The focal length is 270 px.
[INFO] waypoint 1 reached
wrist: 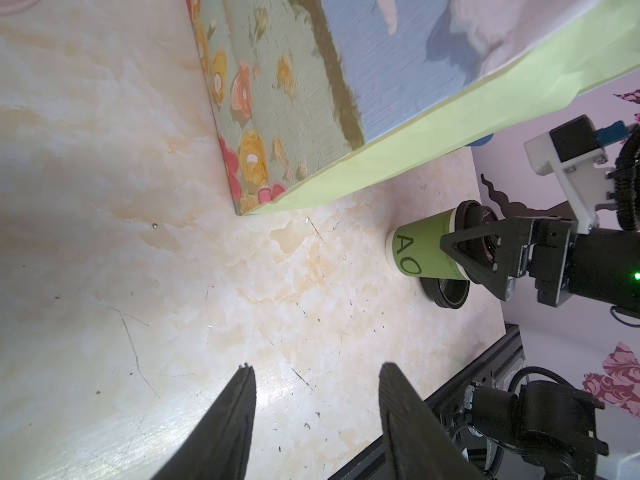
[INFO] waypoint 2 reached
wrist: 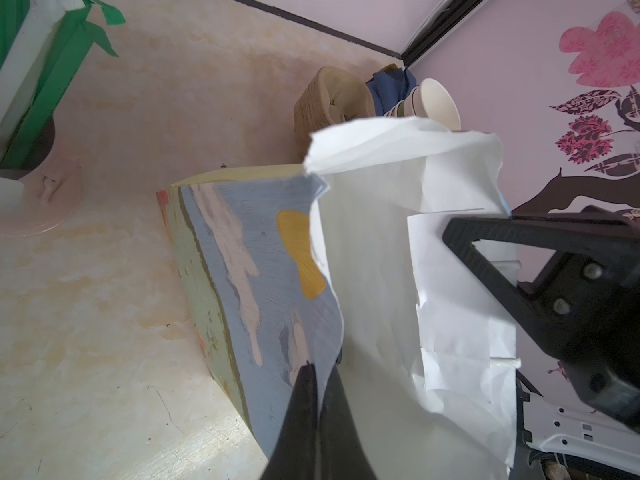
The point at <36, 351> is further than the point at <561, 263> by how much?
about 9.8 cm
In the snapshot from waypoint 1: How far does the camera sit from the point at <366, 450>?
about 30.1 cm
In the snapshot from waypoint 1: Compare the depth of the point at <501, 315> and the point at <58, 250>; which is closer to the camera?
the point at <58, 250>
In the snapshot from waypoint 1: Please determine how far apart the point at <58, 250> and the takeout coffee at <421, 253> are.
about 33.3 cm
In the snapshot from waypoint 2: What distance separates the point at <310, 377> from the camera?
about 8.5 cm
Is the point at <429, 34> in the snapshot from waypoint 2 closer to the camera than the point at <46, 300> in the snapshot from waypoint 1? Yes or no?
no
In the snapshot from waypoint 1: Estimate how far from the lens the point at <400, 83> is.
about 10.7 cm
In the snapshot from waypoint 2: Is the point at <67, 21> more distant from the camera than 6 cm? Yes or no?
yes
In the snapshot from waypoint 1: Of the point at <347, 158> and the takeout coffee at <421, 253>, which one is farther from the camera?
the takeout coffee at <421, 253>
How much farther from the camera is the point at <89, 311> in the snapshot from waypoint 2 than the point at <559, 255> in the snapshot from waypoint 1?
5.4 cm
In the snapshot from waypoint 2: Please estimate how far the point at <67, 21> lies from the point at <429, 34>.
about 84.1 cm
